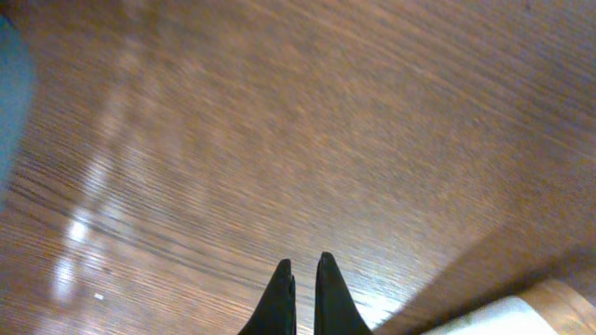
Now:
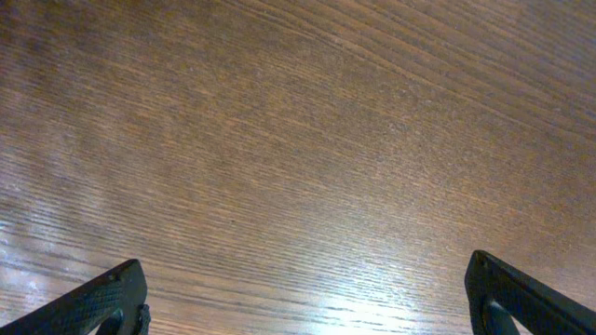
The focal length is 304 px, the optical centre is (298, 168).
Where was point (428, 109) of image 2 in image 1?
[497, 137]
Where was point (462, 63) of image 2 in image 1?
[533, 98]
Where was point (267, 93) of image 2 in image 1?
[354, 114]
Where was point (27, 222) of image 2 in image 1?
[147, 207]
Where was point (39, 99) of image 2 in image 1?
[169, 107]
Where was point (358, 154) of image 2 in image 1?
[428, 174]
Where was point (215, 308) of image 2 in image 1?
hidden
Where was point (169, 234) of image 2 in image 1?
[258, 229]
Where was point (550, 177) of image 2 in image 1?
out of view
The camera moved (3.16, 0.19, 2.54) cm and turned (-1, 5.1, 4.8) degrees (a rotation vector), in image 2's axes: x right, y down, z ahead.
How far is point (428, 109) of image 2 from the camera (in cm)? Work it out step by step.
Match in image 1: (497, 137)
Lens distortion: small
Without the rotation = (497, 137) rotated by (1, -5.1, -4.8) degrees = (458, 119)
Disparity in x = 458 − 428 = 30 px
Pixels from centre = 458 − 298 = 160 px
Depth = (focal length × move right − pixels from centre × move ahead) ÷ disparity = (304 × 3.16 − 160 × 2.54) ÷ 30 = (960.64 − 406.4) ÷ 30 = 554.24 ÷ 30 = 18.5 cm
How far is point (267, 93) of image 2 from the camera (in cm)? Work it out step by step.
Match in image 1: (354, 114)
Lens distortion: small
Without the rotation = (354, 114) rotated by (1, -5.1, -4.8) degrees = (322, 106)
Disparity in x = 322 − 267 = 55 px
Pixels from centre = 322 − 298 = 24 px
Depth = (focal length × move right − pixels from centre × move ahead) ÷ disparity = (304 × 3.16 − 24 × 2.54) ÷ 55 = (960.64 − 60.96) ÷ 55 = 899.68 ÷ 55 = 16.4 cm
